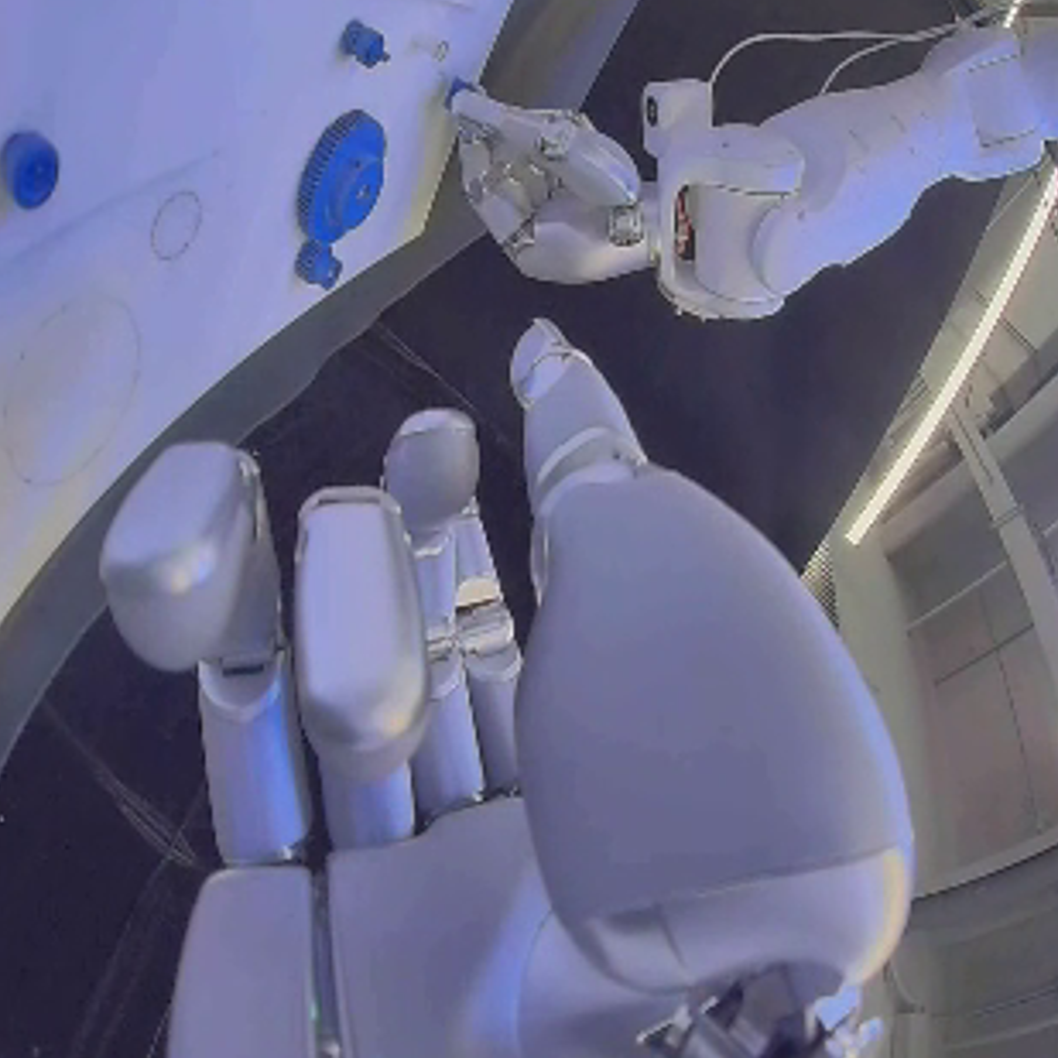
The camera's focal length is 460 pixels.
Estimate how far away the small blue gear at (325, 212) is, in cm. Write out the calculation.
Actual span ≈ 7.5 cm
Edges: (298, 267), (372, 120)
Span in the image = √((372 - 298)² + (267 - 120)²) = 165 px
Depth = focal length · actual span / span in the image = 460 · 7.5 / 165 = 20.9 cm
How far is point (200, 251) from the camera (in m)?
0.144
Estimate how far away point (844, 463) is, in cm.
118.6
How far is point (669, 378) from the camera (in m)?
1.079
